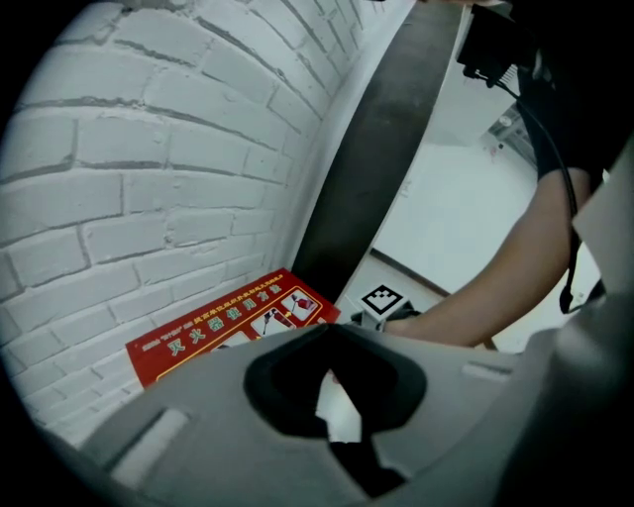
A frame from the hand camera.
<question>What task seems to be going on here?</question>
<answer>A person seems to be handling gripper equipment near a wall sign, but the exact task isn't clear.</answer>
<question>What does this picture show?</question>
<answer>It is a fisheye view from a gripper beside a white brick wall, with a red sign with Chinese writing and a person's bare arm in view.</answer>
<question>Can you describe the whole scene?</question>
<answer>A gray and black gripper fills the bottom of a wide-angle view with dark edges. A white-painted brick wall with a red sign is on the left, and a long dark panel runs beside it. On the right, a person in a dark top reaches in with a bare arm, near a black cable and a small black-and-white square marker.</answer>
<question>Please estimate how far point (271, 238) lies from the dark upright panel at (376, 149). Reply in plain English.</question>
<answer>As the crow flies, point (271, 238) to the dark upright panel at (376, 149) is 37.1 cm.</answer>
